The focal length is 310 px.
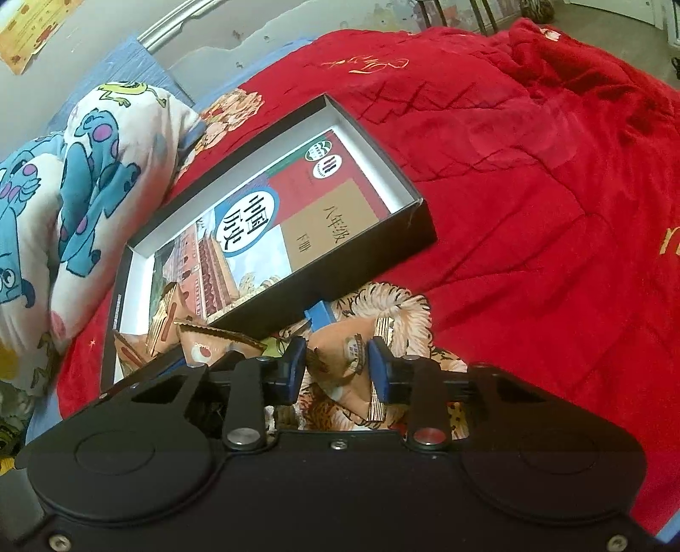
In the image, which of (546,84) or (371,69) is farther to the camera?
(371,69)

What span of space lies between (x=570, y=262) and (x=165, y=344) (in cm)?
26.4

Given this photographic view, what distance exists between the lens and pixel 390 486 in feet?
0.140

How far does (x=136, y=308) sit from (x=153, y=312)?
0.046m

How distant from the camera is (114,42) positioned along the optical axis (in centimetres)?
68.8

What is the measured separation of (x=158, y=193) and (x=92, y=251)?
145mm

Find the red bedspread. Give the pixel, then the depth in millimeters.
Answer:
(531,191), 170 millimeters

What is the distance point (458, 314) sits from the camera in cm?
15.8

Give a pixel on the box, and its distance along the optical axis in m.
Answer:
(335, 271), 0.183 m

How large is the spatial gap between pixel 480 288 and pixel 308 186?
0.588 ft

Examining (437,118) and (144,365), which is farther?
(437,118)

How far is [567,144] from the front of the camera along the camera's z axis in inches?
6.70

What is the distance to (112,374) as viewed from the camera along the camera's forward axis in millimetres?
244

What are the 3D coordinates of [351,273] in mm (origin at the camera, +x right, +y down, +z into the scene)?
(8, 3, 187)

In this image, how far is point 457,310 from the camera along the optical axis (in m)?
0.159

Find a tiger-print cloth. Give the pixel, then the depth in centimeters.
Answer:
[399, 306], 17.7 centimeters

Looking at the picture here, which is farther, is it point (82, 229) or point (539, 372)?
point (82, 229)

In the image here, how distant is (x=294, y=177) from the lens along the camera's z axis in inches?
11.63

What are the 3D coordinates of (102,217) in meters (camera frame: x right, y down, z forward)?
(-0.348, -0.074, 0.370)

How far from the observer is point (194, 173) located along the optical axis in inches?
18.21
